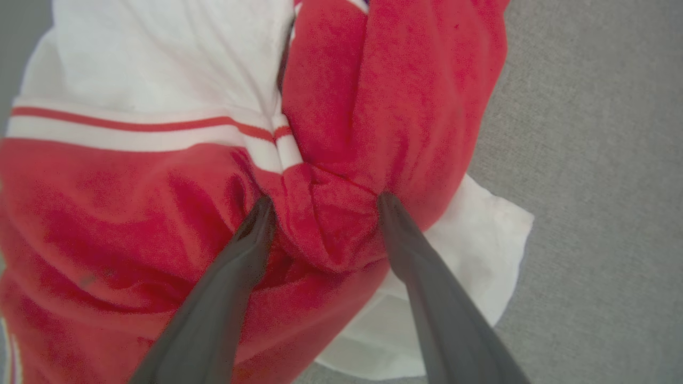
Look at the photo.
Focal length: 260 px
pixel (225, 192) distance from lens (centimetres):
10.2
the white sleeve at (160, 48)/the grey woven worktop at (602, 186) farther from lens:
grey woven worktop
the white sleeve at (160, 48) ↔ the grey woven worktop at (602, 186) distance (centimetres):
22.1
